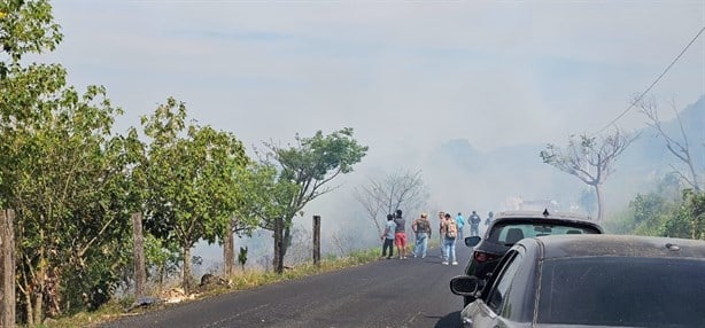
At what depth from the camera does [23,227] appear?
63.7 ft

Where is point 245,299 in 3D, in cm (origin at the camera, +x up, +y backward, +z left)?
(-252, -1656, 199)

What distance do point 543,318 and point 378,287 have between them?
49.1ft

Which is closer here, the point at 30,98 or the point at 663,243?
the point at 663,243

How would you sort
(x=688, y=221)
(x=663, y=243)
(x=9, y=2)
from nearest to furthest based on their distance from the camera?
(x=663, y=243) → (x=9, y=2) → (x=688, y=221)

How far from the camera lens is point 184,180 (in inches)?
811

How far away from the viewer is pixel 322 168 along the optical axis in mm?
49500

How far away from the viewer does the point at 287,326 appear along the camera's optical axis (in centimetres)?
1268

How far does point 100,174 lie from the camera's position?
66.3 ft

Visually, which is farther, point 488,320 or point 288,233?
point 288,233

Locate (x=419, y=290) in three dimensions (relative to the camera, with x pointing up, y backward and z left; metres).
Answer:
(-2.63, -18.56, -1.39)

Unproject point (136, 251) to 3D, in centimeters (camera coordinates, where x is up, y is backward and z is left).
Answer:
(-165, -1681, 407)

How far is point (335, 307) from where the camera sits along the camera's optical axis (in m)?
15.1

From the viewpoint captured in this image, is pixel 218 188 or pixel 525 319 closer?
pixel 525 319

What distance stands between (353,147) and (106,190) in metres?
31.0

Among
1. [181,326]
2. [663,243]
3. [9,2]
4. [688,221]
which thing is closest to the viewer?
[663,243]

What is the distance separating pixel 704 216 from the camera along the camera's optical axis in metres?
36.4

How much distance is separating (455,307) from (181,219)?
26.2ft

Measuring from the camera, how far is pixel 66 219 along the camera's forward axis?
2009 centimetres

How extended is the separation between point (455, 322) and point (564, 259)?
8416mm

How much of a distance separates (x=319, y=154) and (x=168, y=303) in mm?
33049

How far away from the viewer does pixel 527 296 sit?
4738mm

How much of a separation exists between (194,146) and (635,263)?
16940 millimetres
